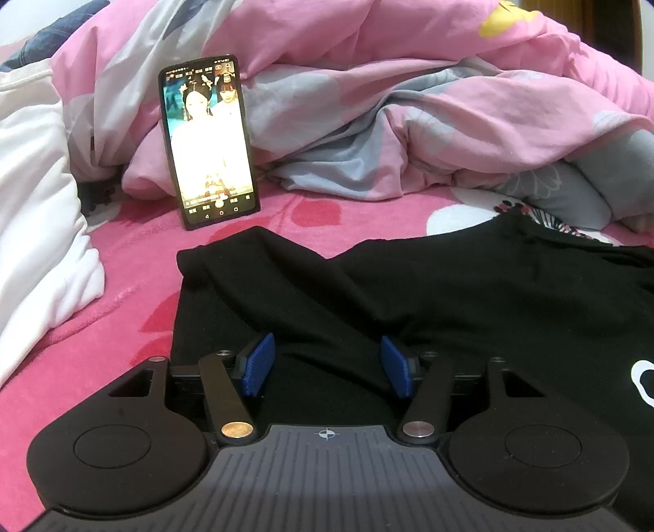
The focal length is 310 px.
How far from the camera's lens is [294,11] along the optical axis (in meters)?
0.191

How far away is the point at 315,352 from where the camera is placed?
0.445 ft

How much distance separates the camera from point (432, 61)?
0.233 m

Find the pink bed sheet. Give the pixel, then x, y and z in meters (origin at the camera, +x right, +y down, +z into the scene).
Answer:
(102, 335), at (-0.142, 0.042, 0.152)

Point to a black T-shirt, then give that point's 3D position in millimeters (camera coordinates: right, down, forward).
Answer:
[408,286], at (43, 10, 157)

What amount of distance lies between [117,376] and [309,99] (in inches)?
9.87

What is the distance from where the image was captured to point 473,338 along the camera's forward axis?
0.444 ft

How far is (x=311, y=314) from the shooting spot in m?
0.158

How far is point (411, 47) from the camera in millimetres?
228

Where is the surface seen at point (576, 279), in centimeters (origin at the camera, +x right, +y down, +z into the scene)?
(17.0, 0.8, 15.7)

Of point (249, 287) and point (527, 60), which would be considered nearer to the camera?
point (249, 287)

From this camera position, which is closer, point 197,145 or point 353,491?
point 353,491

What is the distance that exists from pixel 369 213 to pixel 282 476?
231mm

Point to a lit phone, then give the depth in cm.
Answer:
[208, 143], 23.7 cm

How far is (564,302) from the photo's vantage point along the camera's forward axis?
140 millimetres

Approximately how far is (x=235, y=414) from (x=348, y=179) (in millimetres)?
238

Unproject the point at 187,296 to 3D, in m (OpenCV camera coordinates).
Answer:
(-0.087, 0.017, 0.176)

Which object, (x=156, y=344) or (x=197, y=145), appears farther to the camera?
(x=197, y=145)

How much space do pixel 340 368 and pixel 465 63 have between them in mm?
307

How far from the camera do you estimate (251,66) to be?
0.223 m
